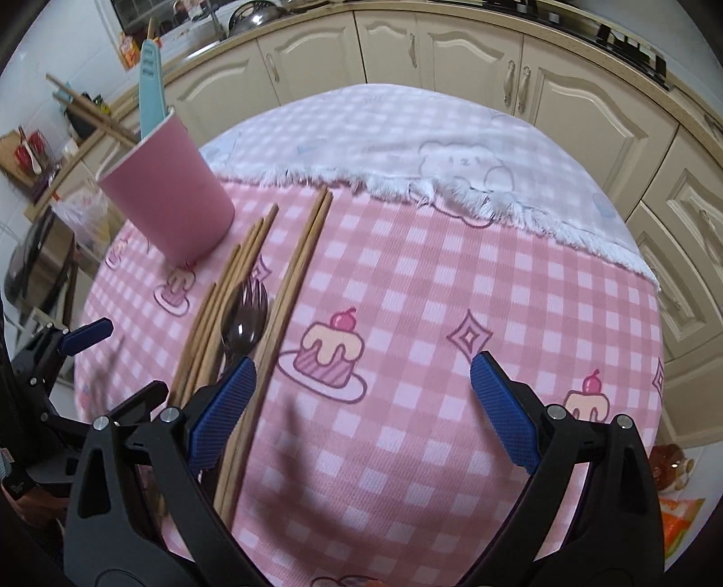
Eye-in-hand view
<question>What's the distance to the spot at x=280, y=464 from the camera position in inches?</question>
<answer>5</answer>
<question>The spot at x=315, y=239 nearer to the lens than the spot at x=271, y=127?</question>
<answer>Yes</answer>
<question>Can you tell how far the spot at x=189, y=267 is from the camera in inches?</question>
<answer>8</answer>
<question>Checking: how far is the spot at x=560, y=124 from my camera right now in inches?</question>
<answer>19</answer>
<question>how far away is the spot at x=179, y=205 from the camera in this shot
Give it in inches.</question>
<answer>7</answer>
